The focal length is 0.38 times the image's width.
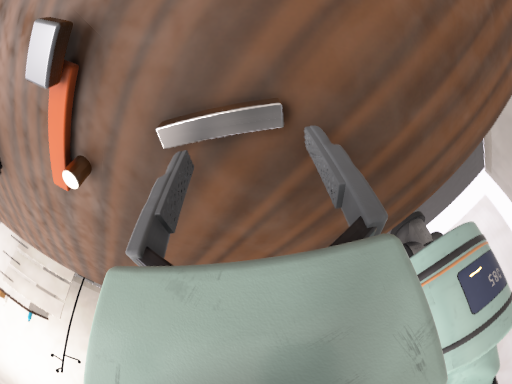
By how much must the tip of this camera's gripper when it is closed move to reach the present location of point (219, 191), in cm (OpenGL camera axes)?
(-3.0, -3.0, -6.5)

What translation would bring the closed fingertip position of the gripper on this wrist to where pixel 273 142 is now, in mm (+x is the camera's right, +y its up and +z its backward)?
(21, 11, -31)

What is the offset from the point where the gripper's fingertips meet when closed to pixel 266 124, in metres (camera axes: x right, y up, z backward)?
(0.014, 0.017, -0.003)

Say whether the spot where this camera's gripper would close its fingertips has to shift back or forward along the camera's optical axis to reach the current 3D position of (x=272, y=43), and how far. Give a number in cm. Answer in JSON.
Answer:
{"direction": "back", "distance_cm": 2.3}

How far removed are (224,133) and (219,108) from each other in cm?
1.9

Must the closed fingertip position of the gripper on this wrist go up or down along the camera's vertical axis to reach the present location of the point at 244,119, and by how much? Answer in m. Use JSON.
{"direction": "up", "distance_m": 0.020}

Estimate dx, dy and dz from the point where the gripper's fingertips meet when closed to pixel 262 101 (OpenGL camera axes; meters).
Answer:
(0.011, 0.034, 0.000)

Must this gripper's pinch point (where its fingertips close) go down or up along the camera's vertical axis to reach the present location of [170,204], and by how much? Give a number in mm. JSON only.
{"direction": "down", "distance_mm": 37}

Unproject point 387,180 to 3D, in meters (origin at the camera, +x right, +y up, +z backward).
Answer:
(0.154, 0.014, -0.195)

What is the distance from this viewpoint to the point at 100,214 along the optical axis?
0.214m

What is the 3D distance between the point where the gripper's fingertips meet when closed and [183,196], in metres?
0.053

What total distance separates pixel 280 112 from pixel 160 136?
91 millimetres

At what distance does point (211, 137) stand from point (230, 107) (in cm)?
2.6

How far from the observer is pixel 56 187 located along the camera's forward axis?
17.6 centimetres

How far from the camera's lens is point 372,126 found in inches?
5.96

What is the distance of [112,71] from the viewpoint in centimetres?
10.6

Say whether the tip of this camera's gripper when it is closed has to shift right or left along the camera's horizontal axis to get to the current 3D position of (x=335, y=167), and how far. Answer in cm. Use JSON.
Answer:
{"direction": "right", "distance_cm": 4.4}

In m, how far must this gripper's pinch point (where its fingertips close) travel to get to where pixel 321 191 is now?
0.109

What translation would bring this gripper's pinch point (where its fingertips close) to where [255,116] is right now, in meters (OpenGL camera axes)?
(0.006, 0.022, 0.001)

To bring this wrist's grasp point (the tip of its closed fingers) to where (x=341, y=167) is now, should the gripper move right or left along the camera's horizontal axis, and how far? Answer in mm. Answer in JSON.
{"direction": "right", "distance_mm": 46}
